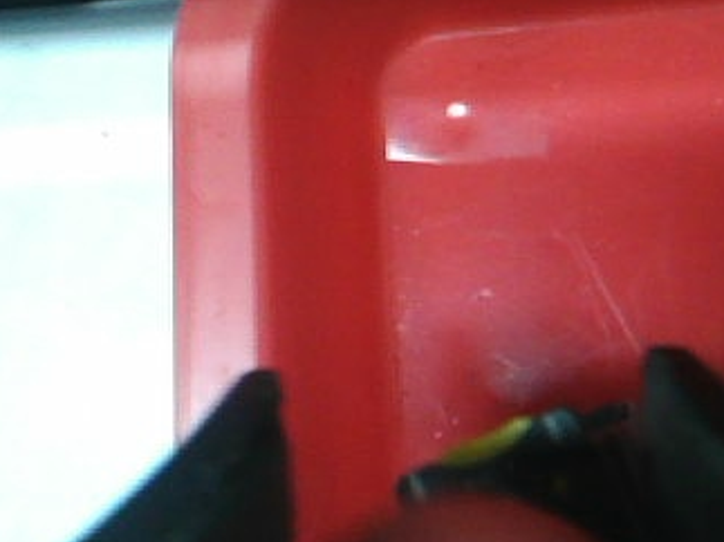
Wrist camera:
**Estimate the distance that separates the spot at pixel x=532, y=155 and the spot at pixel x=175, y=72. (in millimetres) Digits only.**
57

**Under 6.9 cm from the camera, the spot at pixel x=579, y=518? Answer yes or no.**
no

